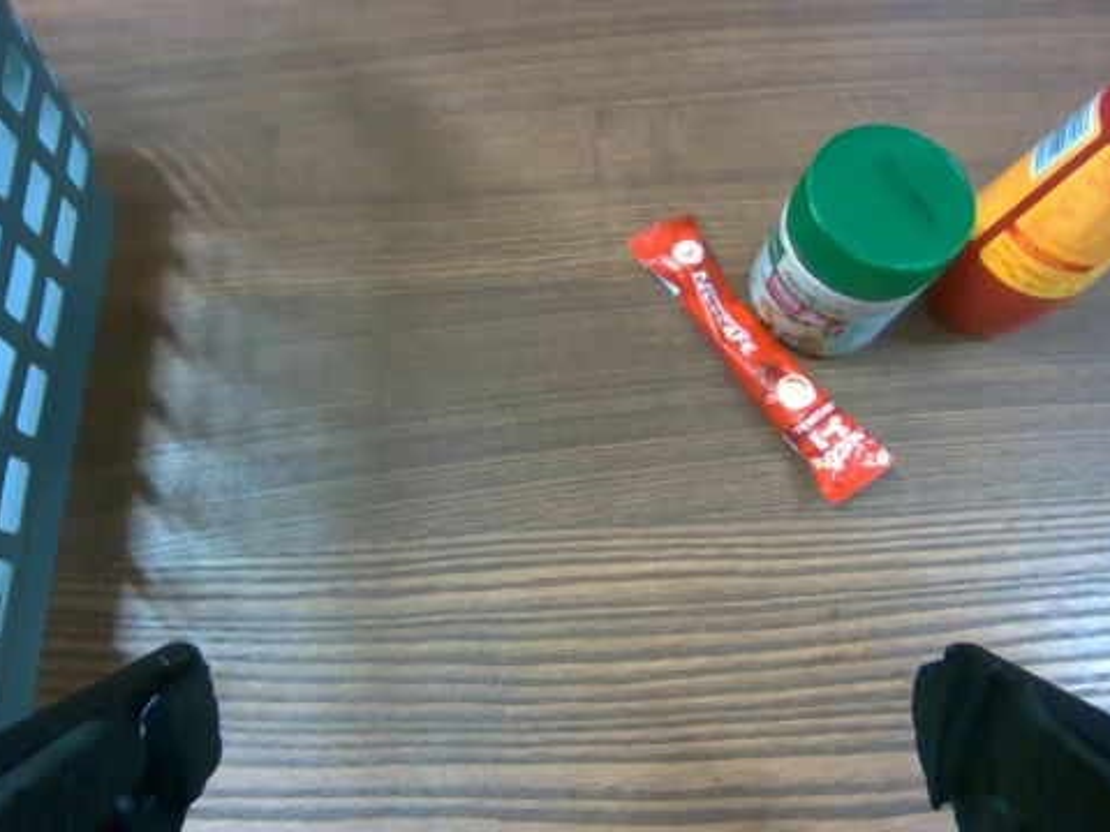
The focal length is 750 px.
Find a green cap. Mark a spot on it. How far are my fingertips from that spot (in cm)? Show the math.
Where the fingertips would meet: pixel (570, 684), depth ≈ 9.5 cm
Green cap: pixel (882, 209), depth ≈ 28.1 cm
Forward = object depth - fingertip depth = 28.1 - 9.5 = 18.6 cm
Right of the fingertips ≈ 11.5 cm
Down from the fingertips ≈ -11.2 cm
Distance = √(forward² + right² + down²) = √(18.6² + 11.5² + (-11.2)²) = 24.6 cm
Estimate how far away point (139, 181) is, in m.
0.372
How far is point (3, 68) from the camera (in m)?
0.264
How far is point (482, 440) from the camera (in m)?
0.334
